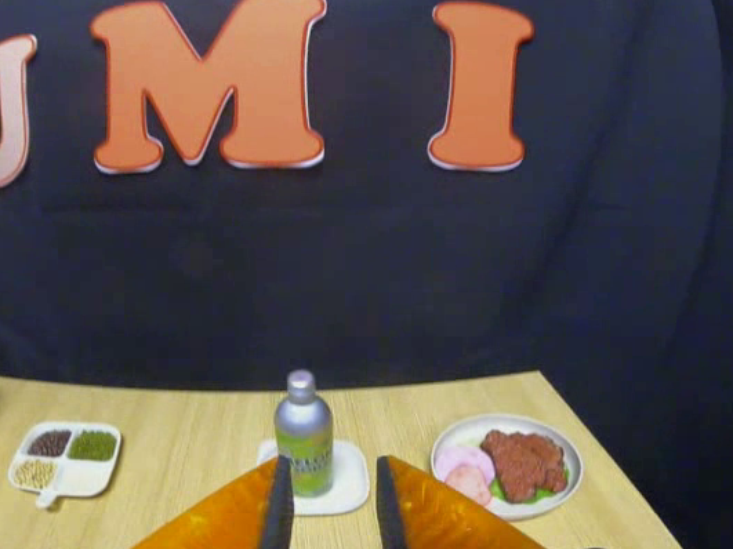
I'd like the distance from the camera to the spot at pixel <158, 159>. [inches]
Close to 23.6 inches.
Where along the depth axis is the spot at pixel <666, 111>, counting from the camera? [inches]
23.8 inches from the camera.
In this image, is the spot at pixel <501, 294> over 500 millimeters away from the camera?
Yep.
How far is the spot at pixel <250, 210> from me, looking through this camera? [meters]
I'd say 0.647 meters.
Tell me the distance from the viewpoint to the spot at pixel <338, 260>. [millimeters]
About 691 millimeters from the camera.
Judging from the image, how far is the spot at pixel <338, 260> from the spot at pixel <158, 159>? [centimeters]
About 32.8 centimeters, straight-line.
